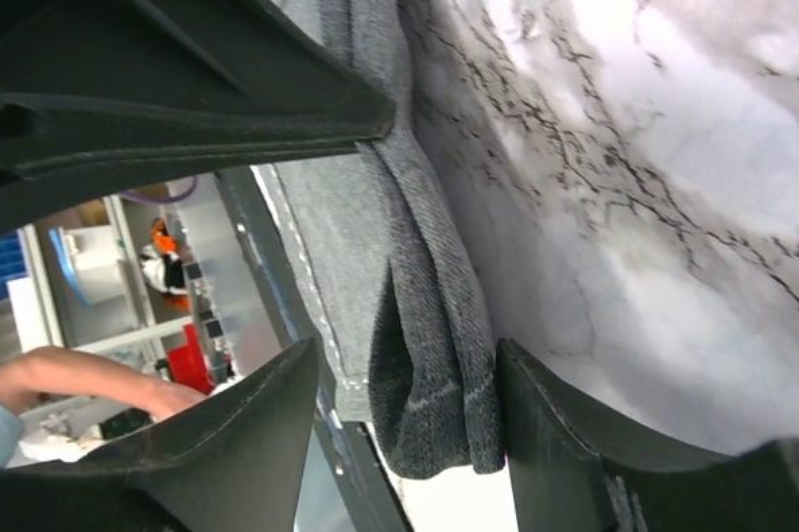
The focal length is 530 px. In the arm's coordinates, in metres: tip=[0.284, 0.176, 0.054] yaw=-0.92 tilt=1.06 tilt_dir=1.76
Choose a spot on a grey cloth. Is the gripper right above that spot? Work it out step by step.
Grey cloth: pixel (430, 345)
Going straight down, the gripper lands at: (411, 349)
Error right in the picture ≈ 0.005 m
Error up in the picture ≈ 0.003 m
Picture right, in the arm's axes = (cos(yaw), sin(yaw)) = (cos(-0.92), sin(-0.92)) = (0.606, -0.796)
Picture up, in the arm's axes = (-sin(yaw), cos(yaw)) = (0.796, 0.606)
Move = error right × picture right + error up × picture up = 0.005 × (0.606, -0.796) + 0.003 × (0.796, 0.606) = (0.005, -0.002) m
Target = tip + move = (0.284, 0.176) + (0.005, -0.002) = (0.289, 0.174) m
Length of the move = √(0.005² + (-0.002)²) = 0.005 m
Lined up (within 0.02 m)? 0.005 < 0.02, so yes
